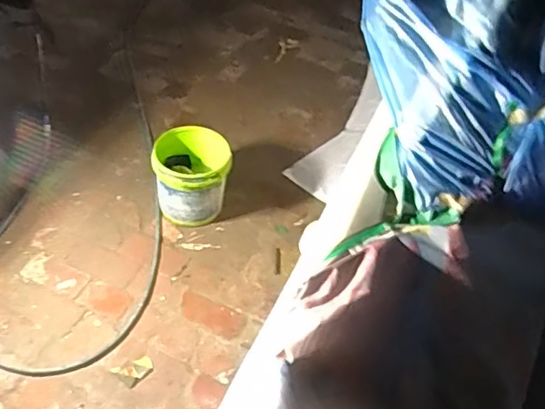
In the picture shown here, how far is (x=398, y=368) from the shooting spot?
52.2 centimetres

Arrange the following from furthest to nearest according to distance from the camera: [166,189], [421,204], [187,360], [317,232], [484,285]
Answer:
[166,189] > [187,360] > [317,232] > [421,204] > [484,285]

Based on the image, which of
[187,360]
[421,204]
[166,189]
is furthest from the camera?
[166,189]

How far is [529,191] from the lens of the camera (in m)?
0.618

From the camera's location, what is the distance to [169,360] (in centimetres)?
152.9

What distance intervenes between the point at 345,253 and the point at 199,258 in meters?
1.217

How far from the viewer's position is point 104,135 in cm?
208.2

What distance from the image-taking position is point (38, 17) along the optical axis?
7.000ft

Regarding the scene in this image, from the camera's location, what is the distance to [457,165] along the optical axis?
66.1cm

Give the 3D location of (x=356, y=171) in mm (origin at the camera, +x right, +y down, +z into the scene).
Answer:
(122, -49, 847)

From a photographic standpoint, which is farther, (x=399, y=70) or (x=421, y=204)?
(x=399, y=70)

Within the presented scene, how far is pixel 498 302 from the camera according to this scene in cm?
55.8

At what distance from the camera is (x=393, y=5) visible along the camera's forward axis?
2.587ft

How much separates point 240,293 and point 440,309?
121.0cm

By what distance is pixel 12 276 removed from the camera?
5.253 ft

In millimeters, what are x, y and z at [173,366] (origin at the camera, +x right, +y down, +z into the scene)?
(-284, 460, 1524)

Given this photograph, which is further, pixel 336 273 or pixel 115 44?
pixel 115 44

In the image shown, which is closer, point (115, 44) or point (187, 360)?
point (187, 360)

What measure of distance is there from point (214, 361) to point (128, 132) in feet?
3.140

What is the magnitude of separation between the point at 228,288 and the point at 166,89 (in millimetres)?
938

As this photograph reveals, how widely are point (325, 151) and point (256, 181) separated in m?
0.303

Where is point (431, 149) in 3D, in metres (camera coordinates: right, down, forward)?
(0.186, -0.064, 0.685)

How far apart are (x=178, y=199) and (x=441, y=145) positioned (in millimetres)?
1208
